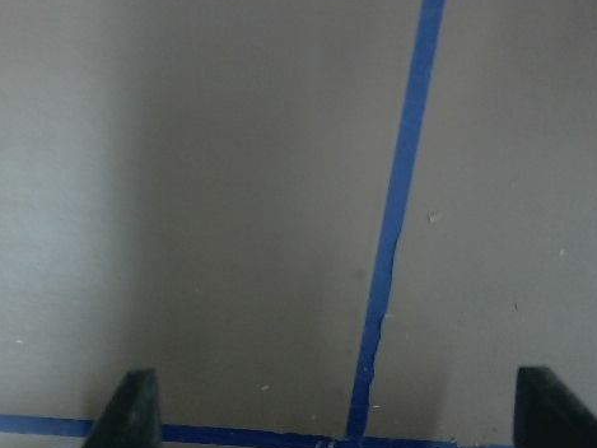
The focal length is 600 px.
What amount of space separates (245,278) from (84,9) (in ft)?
0.44

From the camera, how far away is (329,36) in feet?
0.83

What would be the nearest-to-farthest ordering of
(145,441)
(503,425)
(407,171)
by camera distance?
1. (145,441)
2. (407,171)
3. (503,425)

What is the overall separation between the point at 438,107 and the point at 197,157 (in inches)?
4.24

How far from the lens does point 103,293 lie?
10.75 inches

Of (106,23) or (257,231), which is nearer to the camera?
(106,23)

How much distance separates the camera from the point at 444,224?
0.904 ft

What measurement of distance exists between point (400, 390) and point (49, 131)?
20.3 cm

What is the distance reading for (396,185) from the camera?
270mm

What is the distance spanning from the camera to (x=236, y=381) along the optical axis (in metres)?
0.29

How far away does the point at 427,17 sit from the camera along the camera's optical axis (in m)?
0.25

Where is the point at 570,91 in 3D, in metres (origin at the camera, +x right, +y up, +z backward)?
(0.120, 0.059, -0.264)

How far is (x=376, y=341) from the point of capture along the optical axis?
288 mm

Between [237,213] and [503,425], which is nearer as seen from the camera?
[237,213]

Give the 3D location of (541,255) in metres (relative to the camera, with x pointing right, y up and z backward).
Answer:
(0.115, -0.015, -0.283)

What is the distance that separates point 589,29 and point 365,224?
128 millimetres

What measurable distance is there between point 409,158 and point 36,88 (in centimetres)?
16.3

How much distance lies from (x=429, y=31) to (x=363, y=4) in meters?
0.03

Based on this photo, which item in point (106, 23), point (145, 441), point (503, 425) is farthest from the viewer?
point (503, 425)

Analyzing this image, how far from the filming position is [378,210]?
27.2 centimetres

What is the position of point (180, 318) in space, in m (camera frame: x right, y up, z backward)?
(-0.055, -0.044, -0.279)

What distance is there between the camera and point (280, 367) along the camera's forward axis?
288mm

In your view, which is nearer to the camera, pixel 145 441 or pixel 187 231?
pixel 145 441
